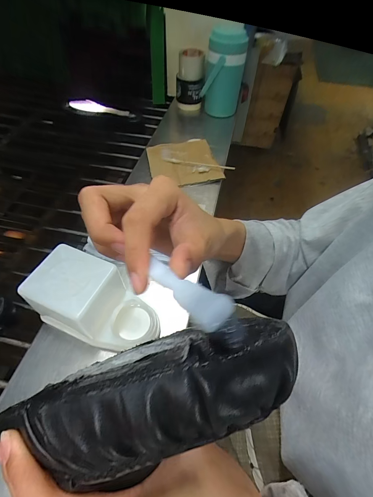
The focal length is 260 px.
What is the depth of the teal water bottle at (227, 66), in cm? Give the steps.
Opposite edges: (231, 27), (215, 117)
True span ≈ 29.3 cm
Span in the image = √((231 − 215)² + (117 − 27)²) = 91 px
Depth = focal length × true span / span in the image = 260 × 29.3 / 91 = 83.7 cm
